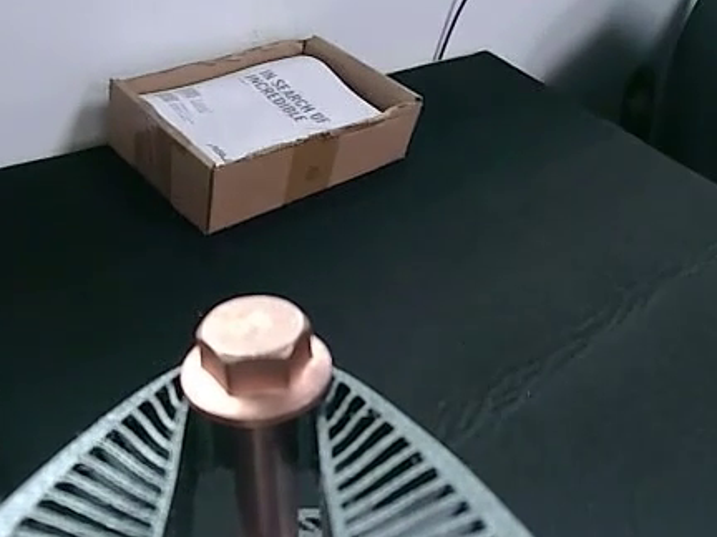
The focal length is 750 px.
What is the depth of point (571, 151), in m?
0.645
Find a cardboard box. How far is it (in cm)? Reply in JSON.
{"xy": [223, 194], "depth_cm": 42.9}
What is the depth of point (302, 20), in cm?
56.0
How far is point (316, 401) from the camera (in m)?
0.106
